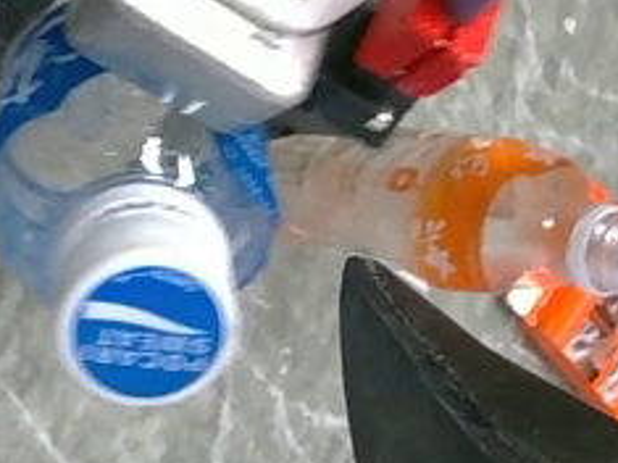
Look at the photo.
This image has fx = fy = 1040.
Prompt: Rotate the picture so its left edge becomes the top. Is the orange bottle at (458, 211) now above or below the blue label at (148, 330)? Format: JSON
Response: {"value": "below"}

Prompt: If y coordinates were measured upward from the bottom edge of the photo, which of the blue-labelled bottle at (138, 219) or the blue label at (148, 330) would have the larger y? Format: JSON
Response: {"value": "the blue-labelled bottle"}

Prompt: Which direction, right or left as seen in the image, should the blue label at (148, 330) be nudged to get it closer to the orange bottle at (458, 211)? Format: JSON
Response: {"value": "right"}

